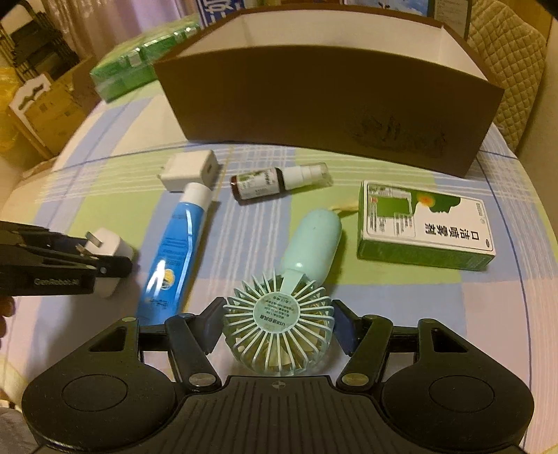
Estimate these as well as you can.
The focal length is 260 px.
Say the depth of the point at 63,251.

About 185 mm.

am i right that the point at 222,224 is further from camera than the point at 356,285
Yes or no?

Yes.

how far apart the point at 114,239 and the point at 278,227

About 152 mm.

